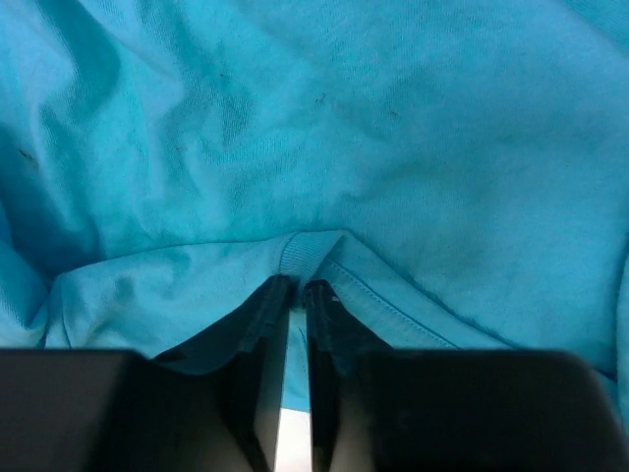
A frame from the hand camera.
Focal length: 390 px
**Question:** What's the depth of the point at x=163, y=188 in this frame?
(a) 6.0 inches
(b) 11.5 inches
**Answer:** (a) 6.0 inches

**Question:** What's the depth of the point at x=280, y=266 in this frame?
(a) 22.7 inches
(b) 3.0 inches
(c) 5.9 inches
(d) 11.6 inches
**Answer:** (c) 5.9 inches

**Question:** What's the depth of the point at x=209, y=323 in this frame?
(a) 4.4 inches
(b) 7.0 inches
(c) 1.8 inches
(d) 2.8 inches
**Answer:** (b) 7.0 inches

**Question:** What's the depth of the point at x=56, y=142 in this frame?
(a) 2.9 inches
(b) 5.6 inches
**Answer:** (b) 5.6 inches

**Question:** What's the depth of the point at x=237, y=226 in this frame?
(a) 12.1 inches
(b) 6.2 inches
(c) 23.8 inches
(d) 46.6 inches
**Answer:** (b) 6.2 inches

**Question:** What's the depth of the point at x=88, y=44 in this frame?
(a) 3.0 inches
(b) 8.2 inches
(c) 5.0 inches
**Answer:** (c) 5.0 inches

